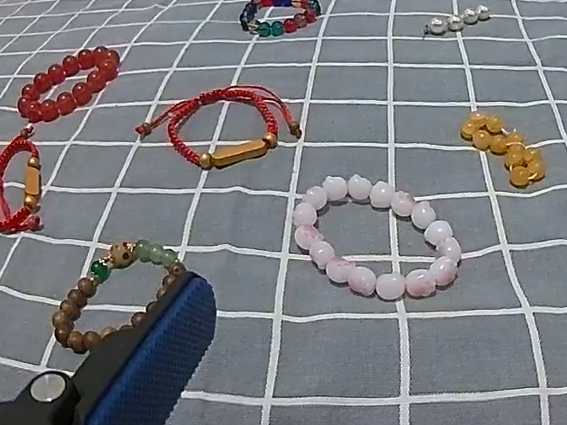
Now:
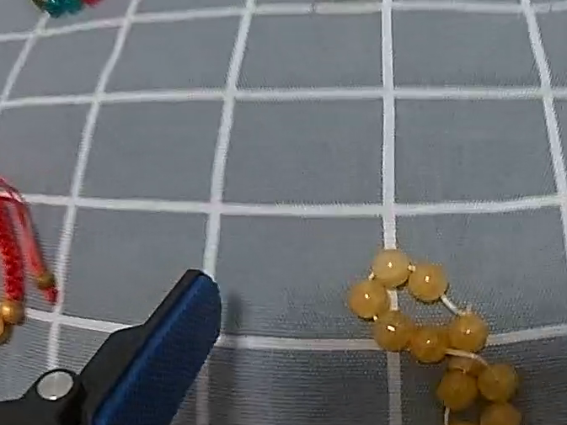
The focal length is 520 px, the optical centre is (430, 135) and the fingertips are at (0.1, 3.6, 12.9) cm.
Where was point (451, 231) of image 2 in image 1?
[502, 111]
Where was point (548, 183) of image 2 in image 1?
[545, 97]
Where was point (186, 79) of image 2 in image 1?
[364, 59]
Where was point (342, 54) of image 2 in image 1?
[442, 54]
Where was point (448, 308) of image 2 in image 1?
[506, 134]
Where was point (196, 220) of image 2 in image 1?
[381, 107]
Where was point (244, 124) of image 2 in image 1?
[399, 75]
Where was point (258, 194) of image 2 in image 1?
[411, 98]
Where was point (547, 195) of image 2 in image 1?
[544, 100]
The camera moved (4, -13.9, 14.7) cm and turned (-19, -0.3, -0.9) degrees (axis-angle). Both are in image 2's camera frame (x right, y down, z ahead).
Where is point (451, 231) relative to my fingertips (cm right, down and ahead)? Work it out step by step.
In image 1: (502, 111)
Lens distortion: small
Without the rotation = (502, 111) rotated by (19, 0.3, 0.9) degrees = (512, -70)
Parallax in y = -70 − 231 = -301 px
Pixels from centre = -70 − 135 = -205 px
Depth = (focal length × move down − pixels from centre × move ahead) ÷ parallax = (520 × (-13.9) − (-205) × 14.7) ÷ (-301) = (-7228 − (-3013.5)) ÷ (-301) = -4214.5 ÷ (-301) = 14.0 cm
Right of the camera = (x − centre x) × depth ÷ focal length = (451 − 430) × 14.0 ÷ 520 = 0.6 cm
Down from the camera = (y − centre y) × depth ÷ focal length = (231 − 135) × 14.0 ÷ 520 = 2.6 cm
From the fingertips = (right, down, depth) − fingertips = (0.6, 2.6, 14.0) − (0.1, 3.6, 12.9) = (0.5, -1.0, 1.1) cm
Is that point where the fingertips would close? maybe
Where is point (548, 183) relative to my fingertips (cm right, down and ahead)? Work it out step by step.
In image 1: (545, 97)
Lens distortion: small
Without the rotation = (545, 97) rotated by (19, 0.3, 0.9) degrees = (560, -86)
Parallax in y = -86 − 183 = -269 px
Pixels from centre = -86 − 135 = -221 px
Depth = (focal length × move down − pixels from centre × move ahead) ÷ parallax = (520 × (-13.9) − (-221) × 14.7) ÷ (-269) = (-7228 − (-3248.7)) ÷ (-269) = -3979.3 ÷ (-269) = 14.8 cm
Right of the camera = (x − centre x) × depth ÷ focal length = (548 − 430) × 14.8 ÷ 520 = 3.4 cm
Down from the camera = (y − centre y) × depth ÷ focal length = (183 − 135) × 14.8 ÷ 520 = 1.4 cm
From the fingertips = (right, down, depth) − fingertips = (3.4, 1.4, 14.8) − (0.1, 3.6, 12.9) = (3.3, -2.2, 1.9) cm
Is that point where the fingertips would close? no
